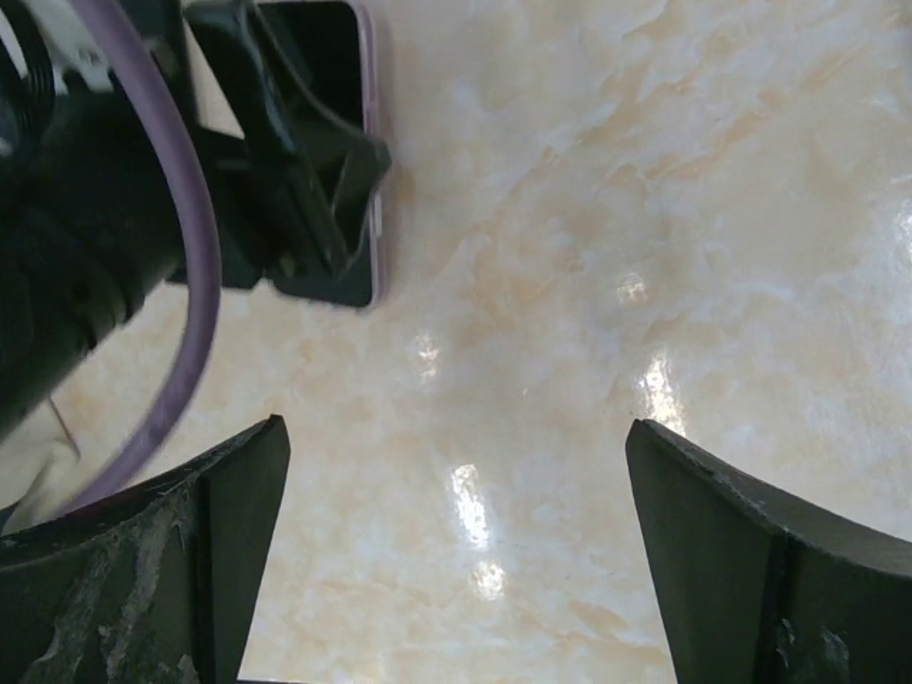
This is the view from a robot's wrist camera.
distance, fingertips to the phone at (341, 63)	0.208 meters
